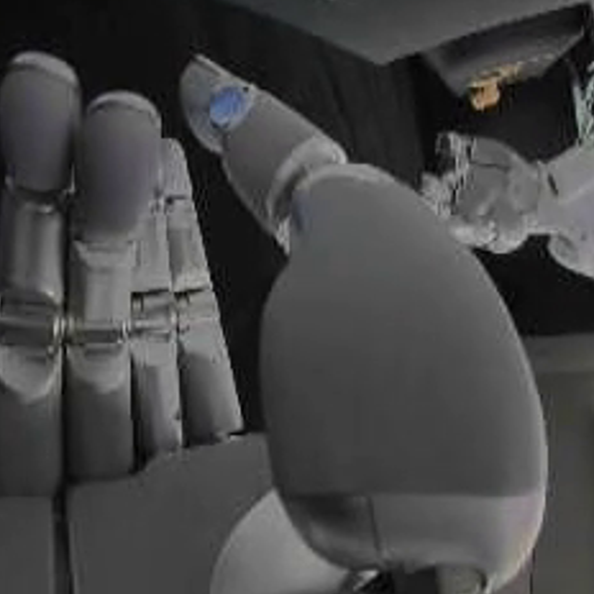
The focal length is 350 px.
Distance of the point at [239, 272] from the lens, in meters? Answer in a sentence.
The point at [239, 272] is at a depth of 0.834 meters.

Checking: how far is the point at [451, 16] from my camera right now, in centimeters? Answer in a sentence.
Along the camera's viewing axis, the point at [451, 16] is 46.7 centimeters out.

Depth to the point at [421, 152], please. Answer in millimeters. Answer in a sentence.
From the viewpoint of this photo, the point at [421, 152] is 2685 millimeters away.

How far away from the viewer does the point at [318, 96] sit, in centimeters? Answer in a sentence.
The point at [318, 96] appears at a camera distance of 121.2 centimeters.

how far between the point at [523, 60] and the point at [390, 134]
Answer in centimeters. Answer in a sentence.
In the real scene, the point at [523, 60] and the point at [390, 134] are separated by 90.3 centimeters, point to point.

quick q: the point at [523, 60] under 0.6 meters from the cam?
Nope

